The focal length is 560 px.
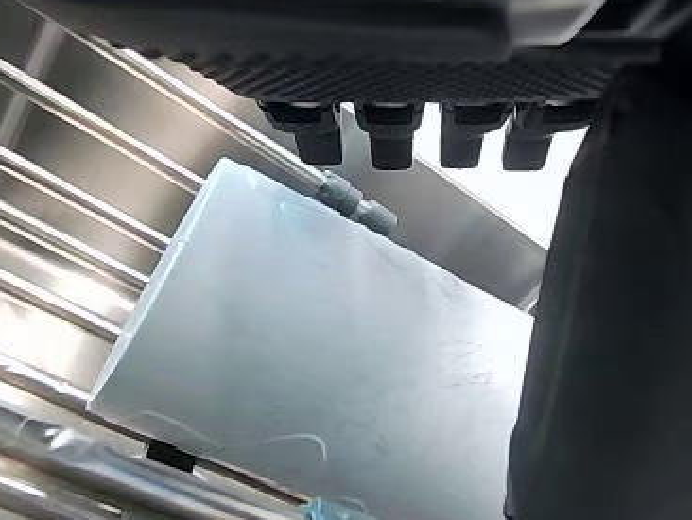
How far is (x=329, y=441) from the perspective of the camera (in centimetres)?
14.5

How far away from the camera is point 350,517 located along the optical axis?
108 mm

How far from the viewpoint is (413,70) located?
2.48 inches

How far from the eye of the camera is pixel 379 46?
0.177ft

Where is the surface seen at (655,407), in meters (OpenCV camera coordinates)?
(0.029, 0.014, 0.050)

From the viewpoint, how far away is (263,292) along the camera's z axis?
145mm

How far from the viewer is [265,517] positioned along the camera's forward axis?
0.361 ft

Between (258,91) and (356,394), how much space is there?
9.1 cm

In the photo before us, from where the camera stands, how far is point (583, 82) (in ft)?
0.20

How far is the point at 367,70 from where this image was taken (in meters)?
0.06

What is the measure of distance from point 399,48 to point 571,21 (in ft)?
0.05

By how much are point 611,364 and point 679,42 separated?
0.097ft

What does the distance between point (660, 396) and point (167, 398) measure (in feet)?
0.39

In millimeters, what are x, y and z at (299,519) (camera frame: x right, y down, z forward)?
(-8, 50, 111)

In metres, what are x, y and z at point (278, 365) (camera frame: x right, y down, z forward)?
(-0.016, 0.026, 0.144)

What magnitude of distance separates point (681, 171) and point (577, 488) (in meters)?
0.03

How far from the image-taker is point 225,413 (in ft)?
0.47
